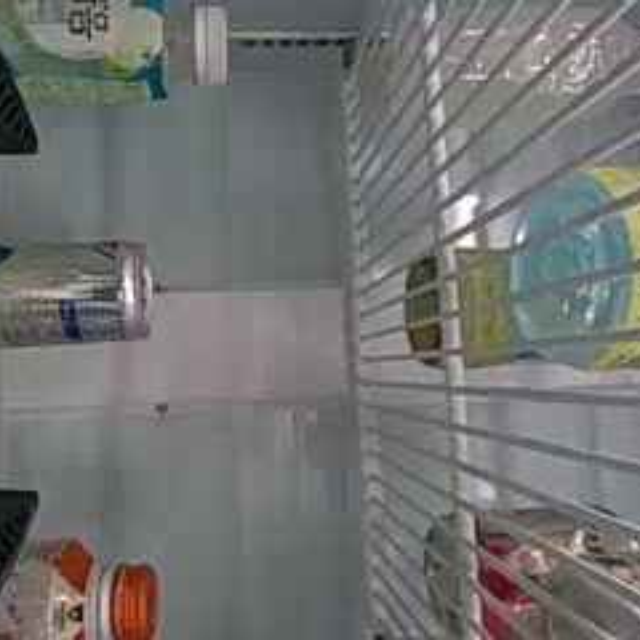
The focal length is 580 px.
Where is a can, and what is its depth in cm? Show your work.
Position in the image: (12, 297)
Opposite edges: (8, 246), (10, 347)
Size in the image = √((10 − 8)² + (347 − 246)²) = 101 px
Real size ≈ 5.0 cm
Depth = focal length × real size ÷ size in the image = 580 × 5.0 ÷ 101 = 28.7 cm
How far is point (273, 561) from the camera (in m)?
0.433
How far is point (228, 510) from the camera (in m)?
0.437
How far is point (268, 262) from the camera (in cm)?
45.7
